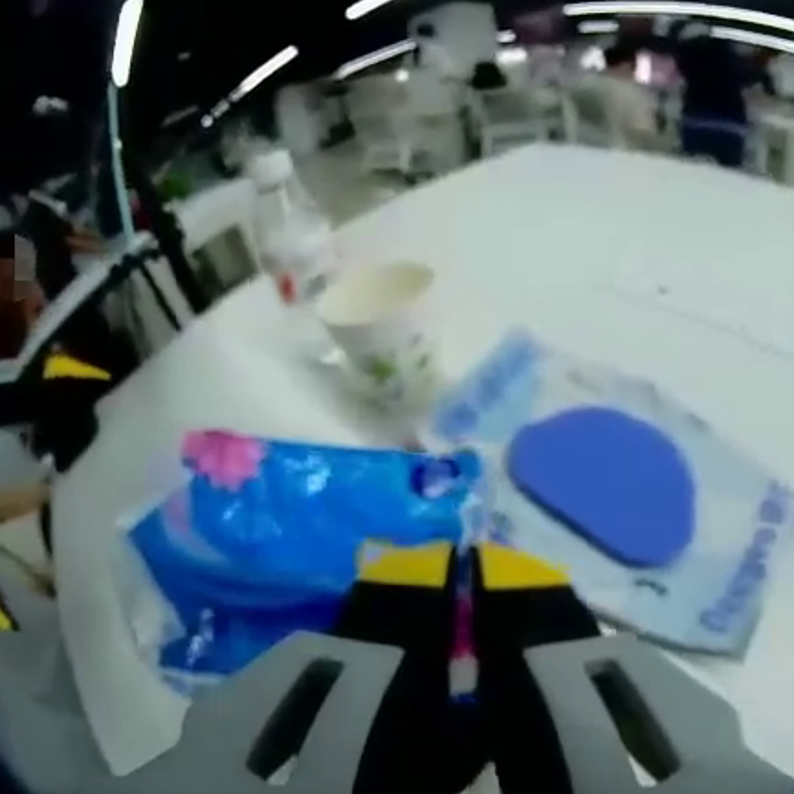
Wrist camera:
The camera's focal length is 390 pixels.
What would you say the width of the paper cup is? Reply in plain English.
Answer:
The paper cup has a width of 2.3 inches.
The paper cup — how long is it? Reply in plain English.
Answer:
The span of the paper cup along its longest direction is 3.5 inches.
